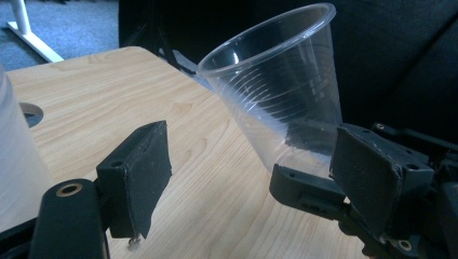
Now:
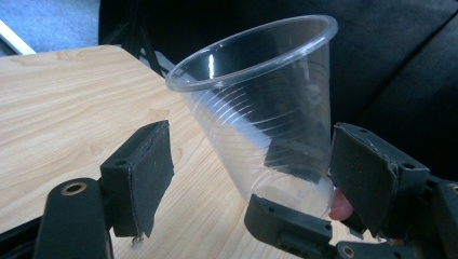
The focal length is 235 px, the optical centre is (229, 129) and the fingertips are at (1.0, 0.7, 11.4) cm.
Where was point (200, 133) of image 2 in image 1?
[222, 123]
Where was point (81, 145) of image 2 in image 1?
[116, 138]
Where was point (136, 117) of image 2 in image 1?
[162, 111]
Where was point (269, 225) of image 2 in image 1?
[291, 189]
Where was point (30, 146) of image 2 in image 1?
[74, 141]
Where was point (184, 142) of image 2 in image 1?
[208, 133]
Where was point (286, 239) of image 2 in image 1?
[307, 199]
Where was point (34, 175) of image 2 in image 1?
[79, 165]
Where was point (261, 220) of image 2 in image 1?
[284, 186]
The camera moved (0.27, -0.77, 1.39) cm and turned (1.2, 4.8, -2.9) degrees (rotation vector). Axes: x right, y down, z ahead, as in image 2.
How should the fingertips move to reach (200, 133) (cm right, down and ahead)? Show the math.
In image 1: (222, 123)
Lens distortion: small
Corrected for the turn = (222, 123) rotated by (-1.2, -4.8, 2.9) degrees = (202, 127)
Shift in y = 127 - 133 = -6 px, too small to triangulate
Depth by eye ≈ 35.1 cm
Right of the camera = (x - centre x) × depth / focal length = (200 - 229) × 35.1 / 235 = -4.3 cm
Down from the camera = (y - centre y) × depth / focal length = (133 - 129) × 35.1 / 235 = 0.6 cm
From the fingertips = (right, down, depth) - fingertips = (-4.3, 0.6, 35.1) - (1.0, 0.7, 11.4) = (-5.3, -0.1, 23.7) cm
Between the fingers? no
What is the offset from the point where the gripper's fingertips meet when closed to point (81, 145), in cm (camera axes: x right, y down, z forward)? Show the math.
In image 1: (116, 138)
Lens distortion: small
Corrected for the turn = (116, 138) rotated by (-1.2, -4.8, 2.9) degrees = (90, 137)
Shift in x = 90 - 81 = 9 px, too small to triangulate
Depth by eye ≈ 25.7 cm
Right of the camera = (x - centre x) × depth / focal length = (81 - 229) × 25.7 / 235 = -16.2 cm
Down from the camera = (y - centre y) × depth / focal length = (145 - 129) × 25.7 / 235 = 1.7 cm
From the fingertips = (right, down, depth) - fingertips = (-16.2, 1.7, 25.7) - (1.0, 0.7, 11.4) = (-17.2, 1.0, 14.3) cm
Between the fingers? no
